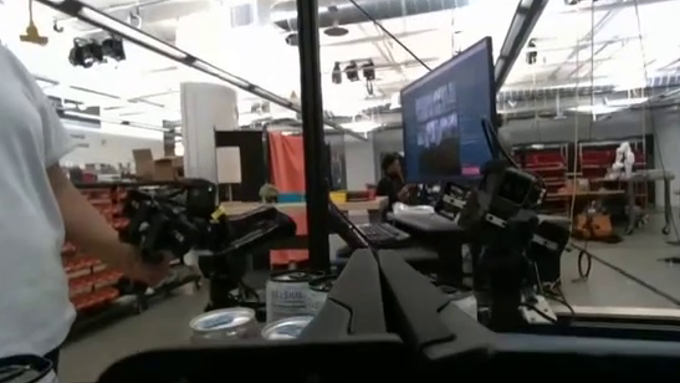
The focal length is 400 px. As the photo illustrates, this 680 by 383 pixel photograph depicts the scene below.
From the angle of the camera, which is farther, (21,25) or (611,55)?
(611,55)

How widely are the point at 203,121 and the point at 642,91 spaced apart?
5.38 m

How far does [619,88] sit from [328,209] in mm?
5728

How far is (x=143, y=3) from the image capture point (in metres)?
3.93

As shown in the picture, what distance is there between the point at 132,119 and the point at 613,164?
6.28 meters

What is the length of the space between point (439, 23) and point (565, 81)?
6.279ft

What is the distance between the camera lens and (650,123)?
16.635 feet

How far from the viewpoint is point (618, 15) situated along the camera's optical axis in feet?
14.82

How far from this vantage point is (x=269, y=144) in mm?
3861

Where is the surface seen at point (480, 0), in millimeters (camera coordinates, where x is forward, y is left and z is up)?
(3746, -1317, 1786)

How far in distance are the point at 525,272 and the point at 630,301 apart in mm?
3051

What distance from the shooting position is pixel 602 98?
5.16 m

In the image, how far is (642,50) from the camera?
4.74 meters

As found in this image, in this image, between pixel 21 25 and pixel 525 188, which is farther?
pixel 21 25

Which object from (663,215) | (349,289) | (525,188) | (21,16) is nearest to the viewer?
(349,289)

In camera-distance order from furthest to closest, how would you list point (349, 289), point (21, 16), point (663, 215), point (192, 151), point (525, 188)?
point (663, 215), point (192, 151), point (21, 16), point (525, 188), point (349, 289)

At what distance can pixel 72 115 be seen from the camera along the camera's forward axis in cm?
470.2

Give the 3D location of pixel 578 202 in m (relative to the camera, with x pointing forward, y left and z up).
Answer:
(5.200, -3.135, -0.141)

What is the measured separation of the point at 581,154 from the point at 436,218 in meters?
4.59

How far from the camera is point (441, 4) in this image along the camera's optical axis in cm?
379.8

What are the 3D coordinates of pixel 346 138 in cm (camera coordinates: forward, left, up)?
(559.9, -8.9, 73.1)

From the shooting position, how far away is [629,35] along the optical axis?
4641 millimetres

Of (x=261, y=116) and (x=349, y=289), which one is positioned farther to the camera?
(x=261, y=116)
